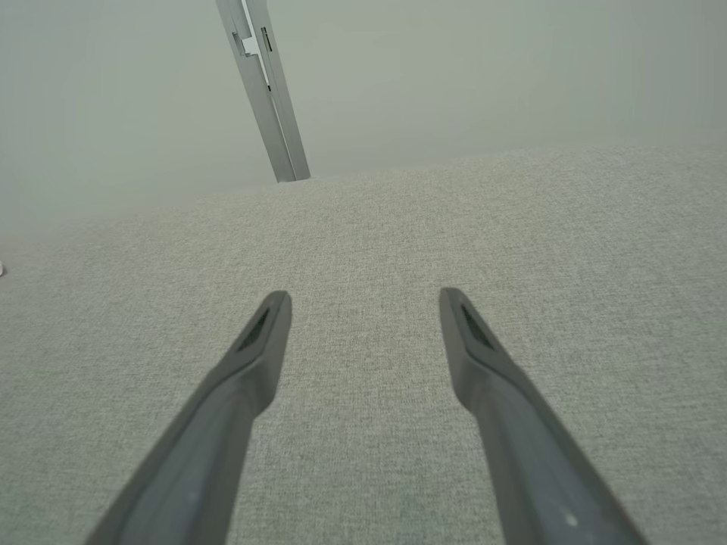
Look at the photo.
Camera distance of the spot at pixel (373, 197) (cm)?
34.7
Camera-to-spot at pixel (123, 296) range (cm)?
28.3
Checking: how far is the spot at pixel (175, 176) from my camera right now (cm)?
76.0
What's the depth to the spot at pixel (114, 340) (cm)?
24.5
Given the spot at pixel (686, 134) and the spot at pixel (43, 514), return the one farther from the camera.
spot at pixel (686, 134)
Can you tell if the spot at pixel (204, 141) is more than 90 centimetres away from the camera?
No.
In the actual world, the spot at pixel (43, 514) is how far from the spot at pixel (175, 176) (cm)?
71.3
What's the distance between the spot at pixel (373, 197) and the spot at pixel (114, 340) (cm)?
23.5
